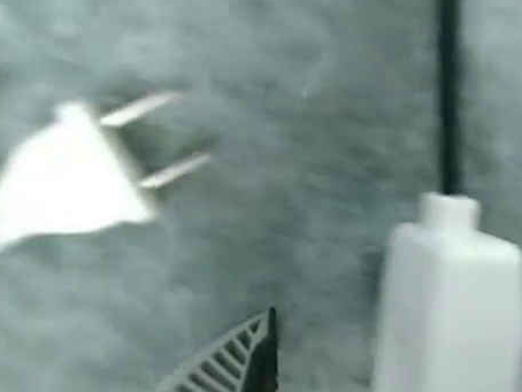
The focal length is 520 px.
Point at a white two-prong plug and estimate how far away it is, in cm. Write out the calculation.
Position in the image: (71, 179)
Endpoints: (67, 104), (94, 230)
Size in pixels = √((94 − 67)² + (230 − 104)²) = 129 px
Actual size ≈ 2.5 cm
Depth = focal length × actual size ÷ size in pixels = 520 × 2.5 ÷ 129 = 10.1 cm
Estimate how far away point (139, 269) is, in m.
0.111
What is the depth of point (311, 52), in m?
0.112
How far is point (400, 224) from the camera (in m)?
0.124
